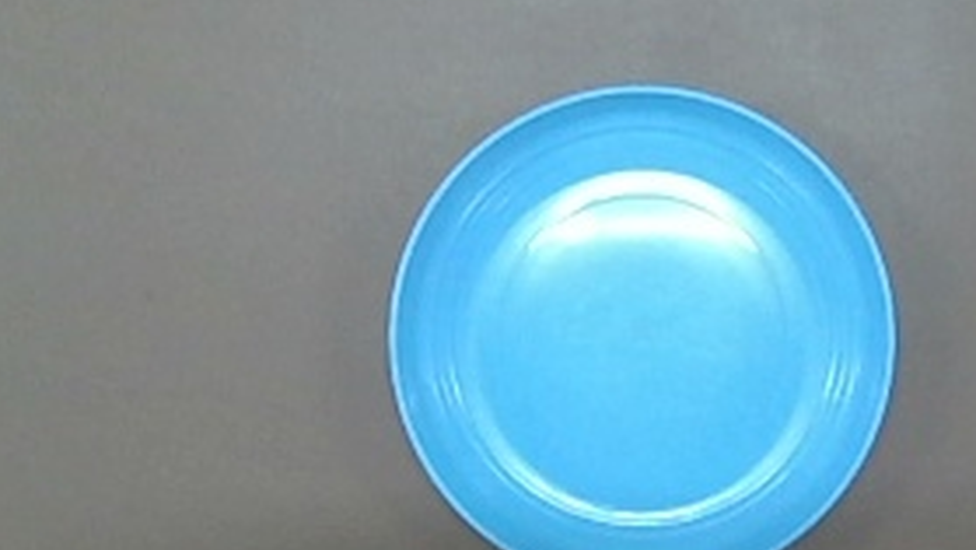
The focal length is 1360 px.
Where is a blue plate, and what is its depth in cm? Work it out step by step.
Position in the image: (645, 331)
Endpoints: (393, 339), (893, 339)
Apparent size = 893 - 393 = 500 px
True size ~ 19.5 cm
Depth = focal length * true size / apparent size = 1360 * 19.5 / 500 = 53.0 cm
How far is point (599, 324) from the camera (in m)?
0.55
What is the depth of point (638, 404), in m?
0.55
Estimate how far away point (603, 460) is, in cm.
55.1
